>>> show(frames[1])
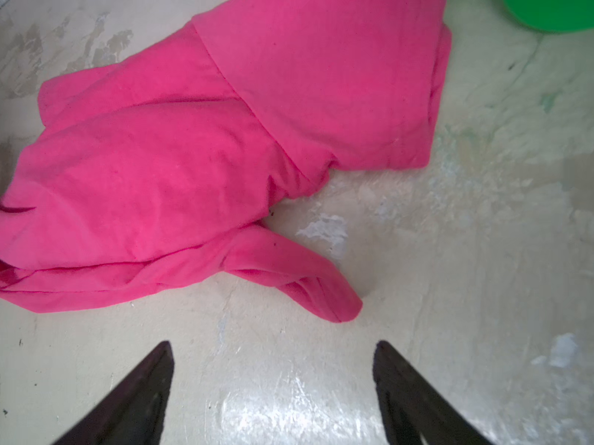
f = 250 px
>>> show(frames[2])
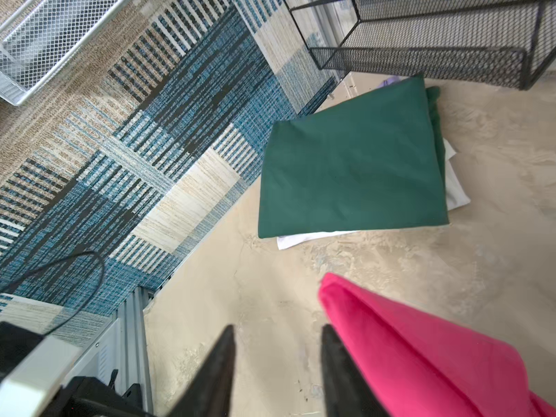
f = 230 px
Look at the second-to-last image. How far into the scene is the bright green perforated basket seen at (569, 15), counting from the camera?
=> 14.0 centimetres
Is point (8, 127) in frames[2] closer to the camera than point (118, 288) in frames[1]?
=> no
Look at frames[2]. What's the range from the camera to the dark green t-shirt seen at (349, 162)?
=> 32.7 centimetres
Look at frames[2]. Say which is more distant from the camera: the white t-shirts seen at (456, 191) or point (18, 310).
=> point (18, 310)
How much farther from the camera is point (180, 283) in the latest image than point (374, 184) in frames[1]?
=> 33.8 centimetres
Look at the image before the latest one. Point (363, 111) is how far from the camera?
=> 15.6 centimetres
